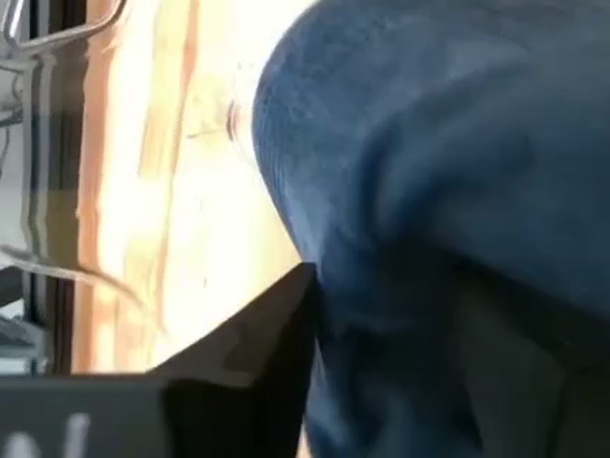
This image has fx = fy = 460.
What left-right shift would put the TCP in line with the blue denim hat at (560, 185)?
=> About 31 millimetres right.
